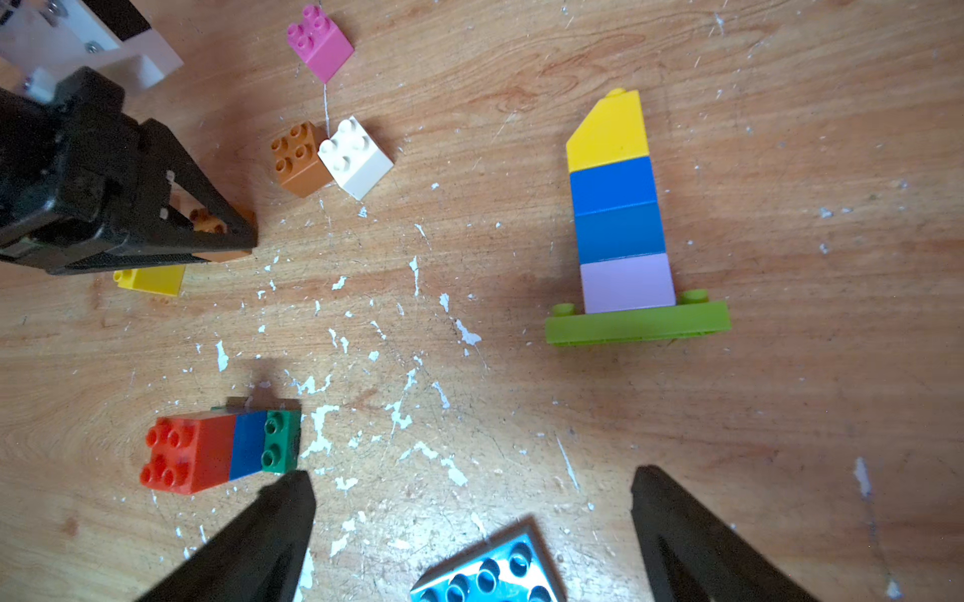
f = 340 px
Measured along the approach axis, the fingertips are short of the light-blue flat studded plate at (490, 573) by 1.7 centimeters.
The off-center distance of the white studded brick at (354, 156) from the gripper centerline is 7.1 centimeters to the left.
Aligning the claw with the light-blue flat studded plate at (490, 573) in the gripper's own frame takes 0.8 centimeters to the right and 7.7 centimeters down.
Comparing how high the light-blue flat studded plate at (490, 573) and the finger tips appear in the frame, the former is lower.
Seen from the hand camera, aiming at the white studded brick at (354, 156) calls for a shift up.
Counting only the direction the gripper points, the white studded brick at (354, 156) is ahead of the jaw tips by 15.0 centimeters.
